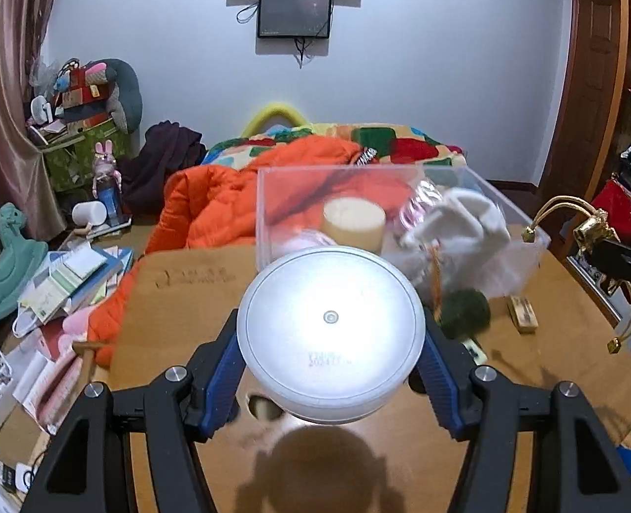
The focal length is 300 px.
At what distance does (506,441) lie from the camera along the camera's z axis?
4.9cm

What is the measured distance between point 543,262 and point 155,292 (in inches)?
18.13

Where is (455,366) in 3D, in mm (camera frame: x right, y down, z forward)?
(41, 34, 80)

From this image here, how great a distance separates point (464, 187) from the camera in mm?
345

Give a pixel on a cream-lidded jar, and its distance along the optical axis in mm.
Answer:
(354, 224), 239 mm

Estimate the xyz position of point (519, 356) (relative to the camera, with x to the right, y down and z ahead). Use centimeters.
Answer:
(17.9, 9.2, 21.4)

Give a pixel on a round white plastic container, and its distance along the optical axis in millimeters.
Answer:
[330, 335], 93 millimeters

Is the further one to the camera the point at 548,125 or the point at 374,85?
the point at 548,125

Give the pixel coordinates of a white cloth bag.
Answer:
[459,224]

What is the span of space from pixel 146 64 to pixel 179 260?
5.800 ft

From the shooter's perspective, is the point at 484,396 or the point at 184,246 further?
the point at 184,246

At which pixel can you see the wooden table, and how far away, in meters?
(553, 361), 0.205 meters

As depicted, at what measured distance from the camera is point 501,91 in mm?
1631

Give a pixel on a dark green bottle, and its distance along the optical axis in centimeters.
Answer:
(465, 307), 21.1 centimeters

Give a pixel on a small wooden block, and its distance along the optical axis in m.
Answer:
[521, 312], 0.242 m

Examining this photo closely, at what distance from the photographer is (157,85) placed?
4.689ft

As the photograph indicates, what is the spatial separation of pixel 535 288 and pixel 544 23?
8.074 feet

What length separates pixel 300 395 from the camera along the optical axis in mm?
82

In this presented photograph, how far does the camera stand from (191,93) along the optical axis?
4.956ft

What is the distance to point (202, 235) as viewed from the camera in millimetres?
384

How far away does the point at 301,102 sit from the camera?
1.647 metres

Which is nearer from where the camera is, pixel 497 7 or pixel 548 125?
pixel 497 7

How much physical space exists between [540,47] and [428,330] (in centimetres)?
260.0
